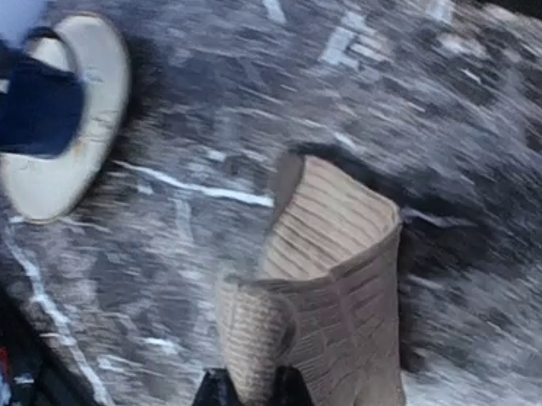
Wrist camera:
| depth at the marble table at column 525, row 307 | 21.5 cm |
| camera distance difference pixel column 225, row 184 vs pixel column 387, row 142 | 5.7 cm |
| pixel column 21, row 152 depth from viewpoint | 39.5 cm |
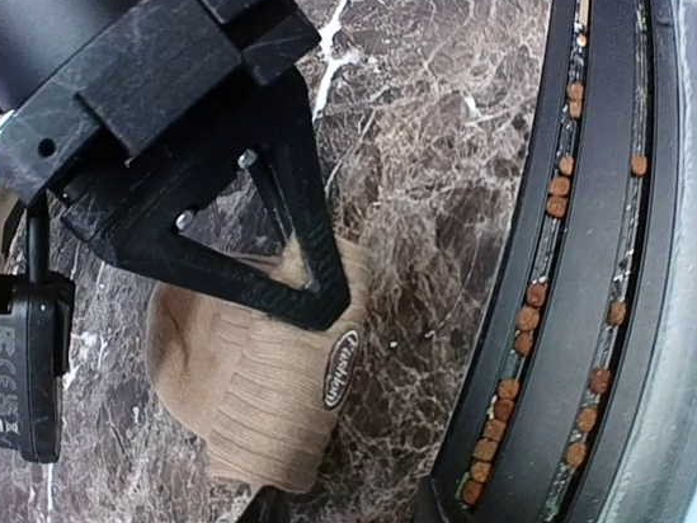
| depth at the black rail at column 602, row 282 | 13.0 cm |
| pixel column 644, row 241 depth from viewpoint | 12.7 cm |
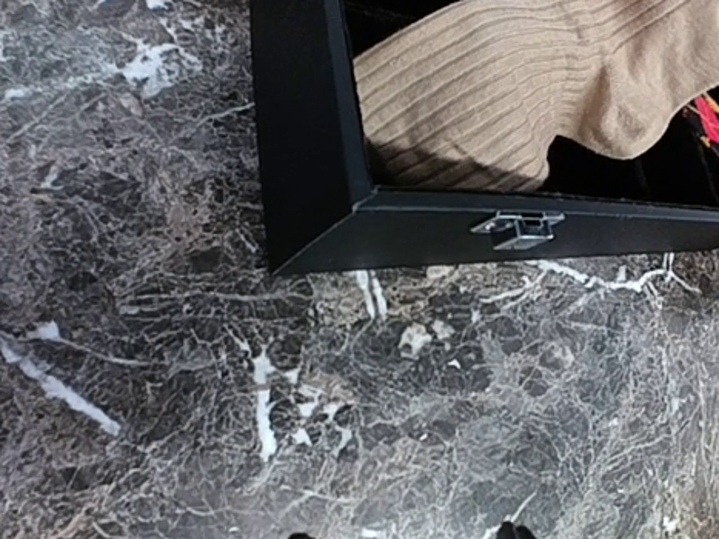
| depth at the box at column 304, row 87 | 16.1 cm |
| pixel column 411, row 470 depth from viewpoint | 20.5 cm |
